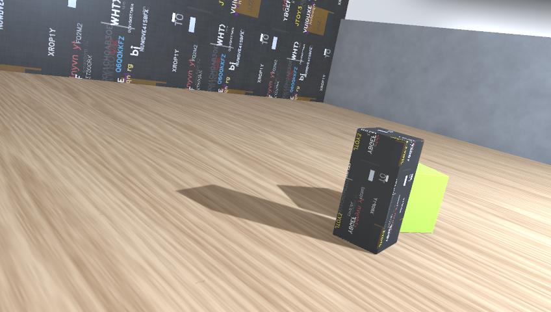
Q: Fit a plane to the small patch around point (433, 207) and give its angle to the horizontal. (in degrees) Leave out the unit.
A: 90
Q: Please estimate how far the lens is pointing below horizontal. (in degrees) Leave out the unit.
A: 13
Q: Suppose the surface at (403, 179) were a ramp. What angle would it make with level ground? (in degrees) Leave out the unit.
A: 90
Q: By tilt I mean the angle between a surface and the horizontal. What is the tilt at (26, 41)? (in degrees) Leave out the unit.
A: 90
